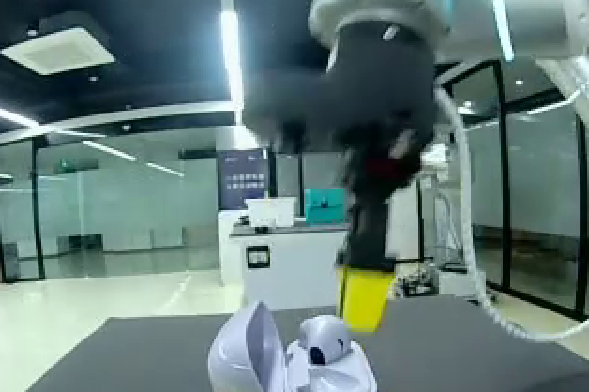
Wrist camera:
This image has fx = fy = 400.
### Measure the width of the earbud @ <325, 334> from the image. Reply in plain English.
To grasp the earbud @ <325, 334>, the gripper must open about 1.5 cm.

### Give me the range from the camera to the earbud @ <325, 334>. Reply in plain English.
Along the camera's viewing axis, the earbud @ <325, 334> is 11.1 cm out.

